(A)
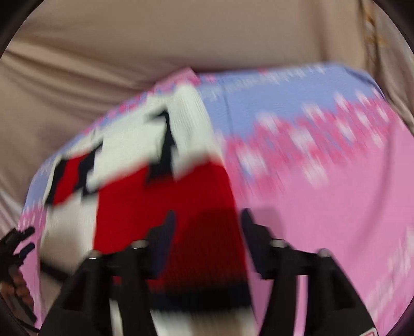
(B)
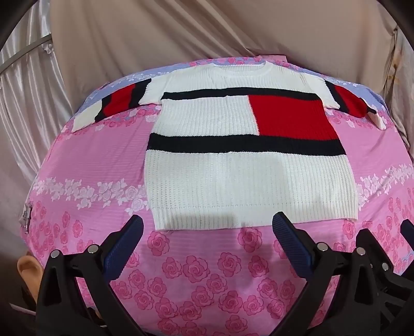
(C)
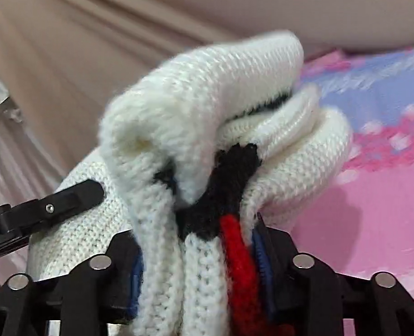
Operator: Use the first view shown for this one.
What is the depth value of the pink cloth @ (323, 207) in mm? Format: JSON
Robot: {"answer_mm": 143}
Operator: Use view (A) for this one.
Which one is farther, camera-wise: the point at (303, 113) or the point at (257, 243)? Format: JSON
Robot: {"answer": "point at (303, 113)"}
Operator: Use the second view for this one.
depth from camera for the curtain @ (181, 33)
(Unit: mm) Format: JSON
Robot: {"answer_mm": 487}
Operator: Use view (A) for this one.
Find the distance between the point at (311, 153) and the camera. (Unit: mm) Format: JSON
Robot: {"answer_mm": 184}
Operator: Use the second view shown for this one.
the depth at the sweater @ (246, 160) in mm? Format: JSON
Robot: {"answer_mm": 321}
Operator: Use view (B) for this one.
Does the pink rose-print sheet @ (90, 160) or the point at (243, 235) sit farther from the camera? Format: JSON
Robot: {"answer": "pink rose-print sheet @ (90, 160)"}
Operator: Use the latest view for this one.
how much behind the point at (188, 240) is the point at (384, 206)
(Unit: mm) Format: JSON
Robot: {"answer_mm": 284}
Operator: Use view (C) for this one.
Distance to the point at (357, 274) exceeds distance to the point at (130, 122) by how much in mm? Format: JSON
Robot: {"answer_mm": 250}
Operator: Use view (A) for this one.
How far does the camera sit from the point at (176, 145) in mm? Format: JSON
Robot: {"answer_mm": 240}
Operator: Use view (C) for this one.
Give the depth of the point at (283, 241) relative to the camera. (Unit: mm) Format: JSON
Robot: {"answer_mm": 96}
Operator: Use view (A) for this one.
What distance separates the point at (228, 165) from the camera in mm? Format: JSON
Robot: {"answer_mm": 206}
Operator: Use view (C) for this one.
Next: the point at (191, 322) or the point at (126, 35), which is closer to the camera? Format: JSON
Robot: {"answer": "point at (191, 322)"}
